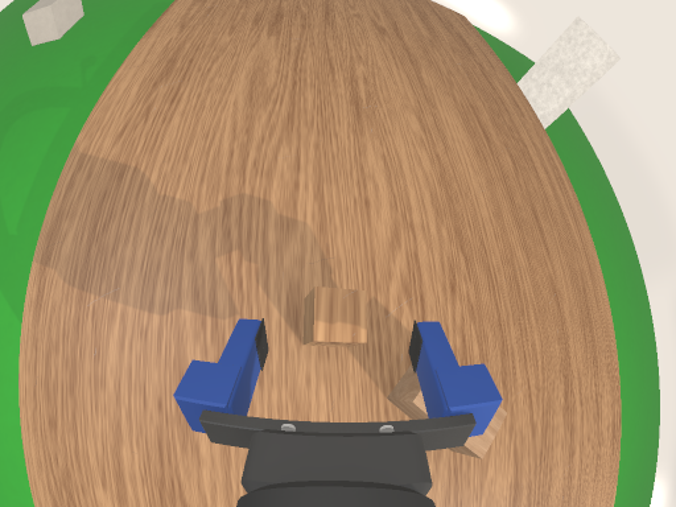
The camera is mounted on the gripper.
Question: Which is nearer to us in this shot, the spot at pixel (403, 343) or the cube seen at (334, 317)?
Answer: The cube seen at (334, 317) sits closer.

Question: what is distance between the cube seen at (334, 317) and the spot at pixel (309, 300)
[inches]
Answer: ~0.9 in

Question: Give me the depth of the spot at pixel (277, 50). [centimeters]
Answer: 28.6 cm.

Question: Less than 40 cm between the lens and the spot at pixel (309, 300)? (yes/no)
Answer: Yes

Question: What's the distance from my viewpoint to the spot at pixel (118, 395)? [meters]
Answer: 0.133 m from the camera.

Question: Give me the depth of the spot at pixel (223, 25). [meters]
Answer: About 0.284 m from the camera.

